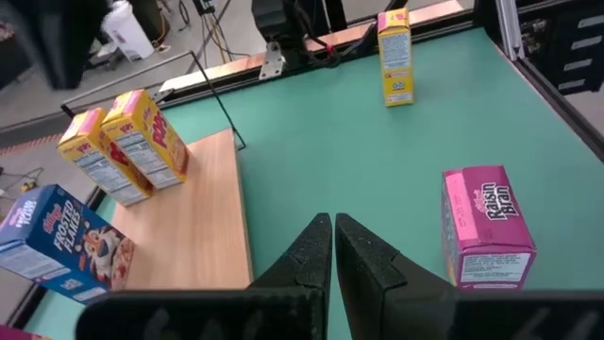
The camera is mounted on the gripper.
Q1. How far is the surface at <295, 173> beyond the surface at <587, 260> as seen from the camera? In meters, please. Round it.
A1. 0.18 m.

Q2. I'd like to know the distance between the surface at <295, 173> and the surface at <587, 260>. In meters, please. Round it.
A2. 0.33 m.

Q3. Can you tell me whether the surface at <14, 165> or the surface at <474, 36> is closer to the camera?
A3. The surface at <474, 36>.

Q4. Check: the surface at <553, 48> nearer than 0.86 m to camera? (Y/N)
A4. Y.

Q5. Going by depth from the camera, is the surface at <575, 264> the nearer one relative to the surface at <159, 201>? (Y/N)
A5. Y.

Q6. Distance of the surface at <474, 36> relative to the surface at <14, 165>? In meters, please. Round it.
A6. 3.78 m.

